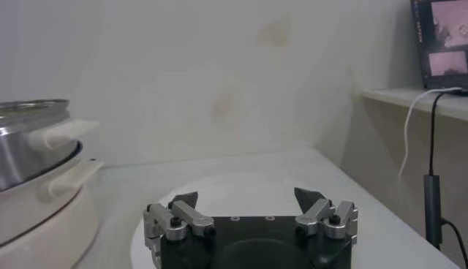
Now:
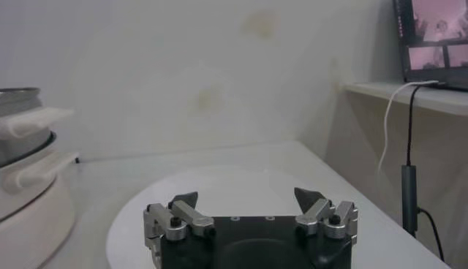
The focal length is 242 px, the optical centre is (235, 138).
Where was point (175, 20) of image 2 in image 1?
[192, 32]
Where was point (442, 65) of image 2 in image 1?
[465, 70]
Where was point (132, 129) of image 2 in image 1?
[151, 137]
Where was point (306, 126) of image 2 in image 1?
[322, 133]
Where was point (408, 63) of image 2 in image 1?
[428, 69]
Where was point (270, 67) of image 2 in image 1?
[286, 76]
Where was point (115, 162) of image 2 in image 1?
[134, 170]
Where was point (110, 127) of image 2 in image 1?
[129, 136]
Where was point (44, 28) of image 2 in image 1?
[70, 43]
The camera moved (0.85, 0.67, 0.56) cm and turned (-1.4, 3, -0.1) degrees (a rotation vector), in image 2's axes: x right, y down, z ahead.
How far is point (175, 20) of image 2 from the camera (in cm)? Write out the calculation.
In image 1: (192, 32)
Lens distortion: small
Corrected for the turn = (192, 32) rotated by (1.4, -3, 0.1) degrees = (178, 24)
Shift in y = 24 - 20 = 4 px, too small to triangulate
Estimated depth ≈ 58.4 cm
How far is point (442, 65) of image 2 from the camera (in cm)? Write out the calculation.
In image 1: (465, 70)
Lens distortion: small
Corrected for the turn = (465, 70) rotated by (1.4, -3, 0.1) degrees = (444, 67)
Shift in x = 444 - 442 = 2 px, too small to triangulate
Estimated depth ≈ 60.0 cm
